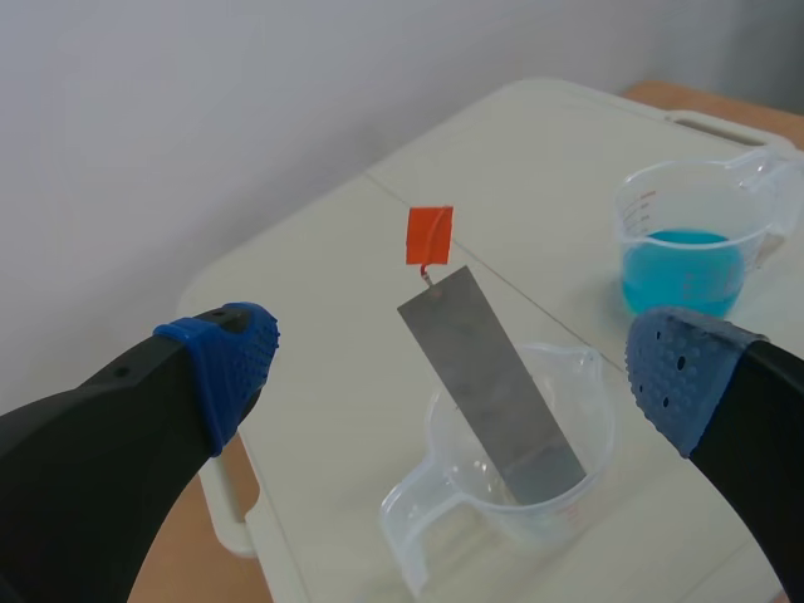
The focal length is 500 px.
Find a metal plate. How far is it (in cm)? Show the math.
Pixel: (450, 319)
Edges: (461, 411), (527, 371)
Size in pixels = sqrt((527 - 461)^2 + (411 - 371)^2) = 77 px
True size ≈ 4.3 cm
Distance = focal length * true size / size in pixels = 500 * 4.3 / 77 = 27.9 cm
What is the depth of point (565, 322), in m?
0.376
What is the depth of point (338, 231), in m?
0.543
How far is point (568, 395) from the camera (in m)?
0.268
